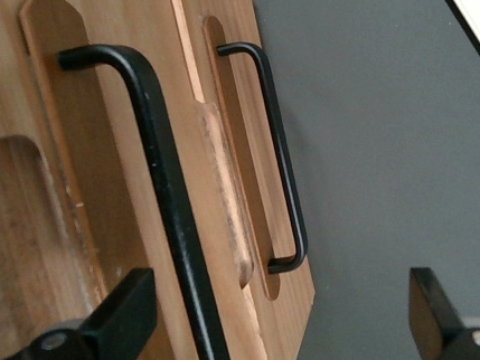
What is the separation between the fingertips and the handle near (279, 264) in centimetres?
16.8cm
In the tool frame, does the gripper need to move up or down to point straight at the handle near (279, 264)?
down
